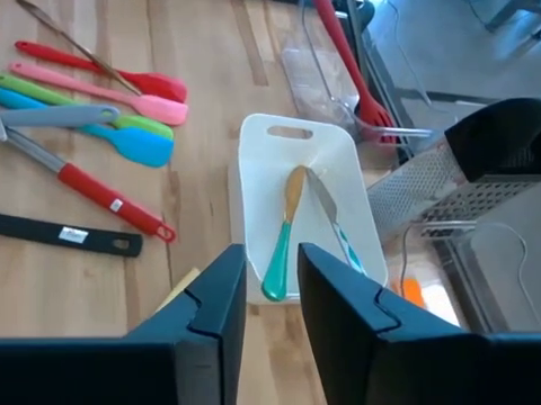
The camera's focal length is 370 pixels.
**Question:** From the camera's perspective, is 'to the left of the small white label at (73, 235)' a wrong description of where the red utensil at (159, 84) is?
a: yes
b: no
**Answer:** a: yes

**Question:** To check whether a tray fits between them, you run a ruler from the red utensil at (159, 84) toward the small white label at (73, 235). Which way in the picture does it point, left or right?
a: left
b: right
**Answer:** a: left

